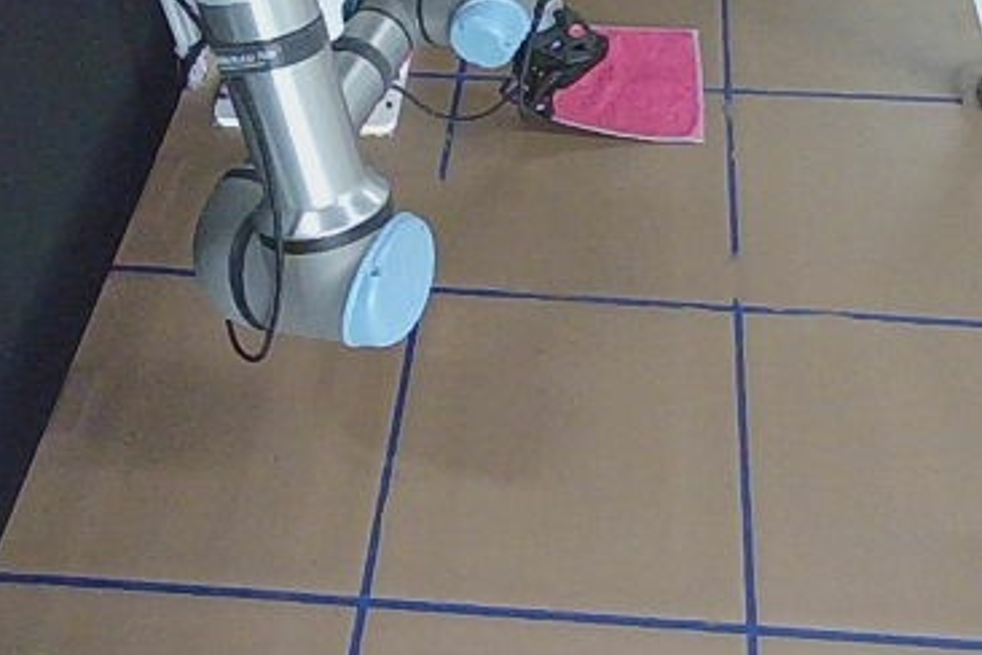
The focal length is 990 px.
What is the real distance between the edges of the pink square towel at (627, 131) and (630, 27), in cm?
20.8
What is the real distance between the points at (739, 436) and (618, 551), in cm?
19.9
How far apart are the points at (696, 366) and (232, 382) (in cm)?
55.1
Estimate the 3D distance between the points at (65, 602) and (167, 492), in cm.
14.6
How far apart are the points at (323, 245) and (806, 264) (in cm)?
70.5
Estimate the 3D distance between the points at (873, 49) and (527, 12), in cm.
68.5
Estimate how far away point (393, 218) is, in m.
0.827
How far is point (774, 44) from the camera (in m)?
1.522
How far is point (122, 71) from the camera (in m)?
1.459
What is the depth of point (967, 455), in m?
1.119
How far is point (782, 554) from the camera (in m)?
1.053
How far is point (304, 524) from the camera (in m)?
1.067
